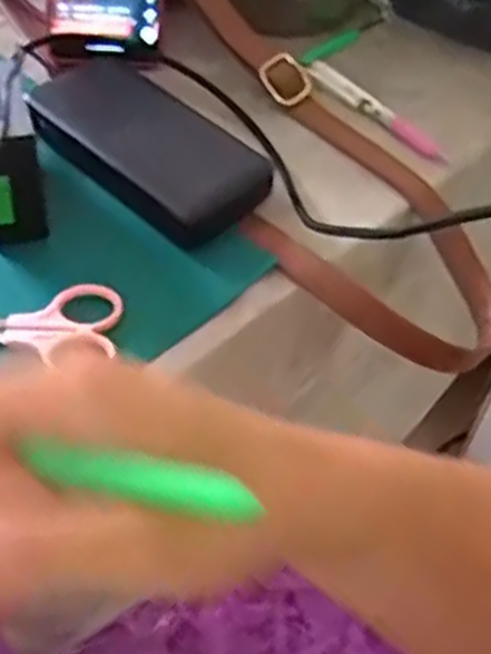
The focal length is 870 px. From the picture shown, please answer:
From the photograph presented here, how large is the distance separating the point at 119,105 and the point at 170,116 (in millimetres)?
34

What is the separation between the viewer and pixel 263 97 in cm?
57.0

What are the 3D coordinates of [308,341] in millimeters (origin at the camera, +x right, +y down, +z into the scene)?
(40, 9, 544)

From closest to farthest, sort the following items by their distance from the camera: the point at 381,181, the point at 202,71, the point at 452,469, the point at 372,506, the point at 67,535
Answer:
the point at 67,535 < the point at 372,506 < the point at 452,469 < the point at 381,181 < the point at 202,71

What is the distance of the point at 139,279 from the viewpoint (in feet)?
1.54

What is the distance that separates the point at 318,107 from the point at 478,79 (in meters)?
0.12

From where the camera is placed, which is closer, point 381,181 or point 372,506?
point 372,506

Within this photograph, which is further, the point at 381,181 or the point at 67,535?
the point at 381,181

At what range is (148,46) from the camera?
0.59 meters

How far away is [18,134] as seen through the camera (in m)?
0.43

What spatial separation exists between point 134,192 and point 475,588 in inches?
11.16

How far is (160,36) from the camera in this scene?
1.927ft

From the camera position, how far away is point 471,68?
1.973ft

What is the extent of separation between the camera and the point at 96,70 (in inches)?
21.66

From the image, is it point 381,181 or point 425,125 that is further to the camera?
point 425,125

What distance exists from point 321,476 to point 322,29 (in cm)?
48.0

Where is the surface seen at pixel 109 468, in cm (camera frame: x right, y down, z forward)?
(-3.4, 3.5, 22.0)

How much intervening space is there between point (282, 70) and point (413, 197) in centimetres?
12.5

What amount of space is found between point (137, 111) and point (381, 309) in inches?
7.60

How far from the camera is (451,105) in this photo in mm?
594

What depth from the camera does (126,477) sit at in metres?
0.22

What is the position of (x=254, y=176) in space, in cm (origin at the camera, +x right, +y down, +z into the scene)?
(0.5, -8.7, 49.7)

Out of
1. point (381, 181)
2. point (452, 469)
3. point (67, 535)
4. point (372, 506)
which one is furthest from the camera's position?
point (381, 181)
